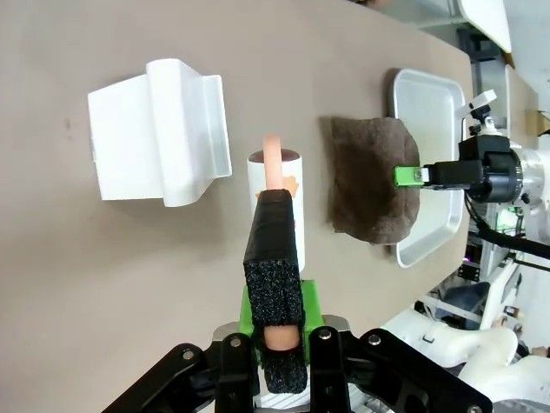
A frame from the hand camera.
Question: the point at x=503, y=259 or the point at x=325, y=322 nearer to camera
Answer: point at x=325, y=322

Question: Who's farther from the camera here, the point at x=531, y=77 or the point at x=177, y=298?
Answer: point at x=531, y=77

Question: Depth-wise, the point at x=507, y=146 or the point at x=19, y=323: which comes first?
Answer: point at x=19, y=323

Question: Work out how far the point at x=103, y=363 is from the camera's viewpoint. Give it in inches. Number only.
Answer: 11.2

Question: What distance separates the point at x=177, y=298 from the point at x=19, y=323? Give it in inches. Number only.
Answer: 7.2

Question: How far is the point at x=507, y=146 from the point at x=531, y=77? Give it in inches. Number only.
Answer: 128.3

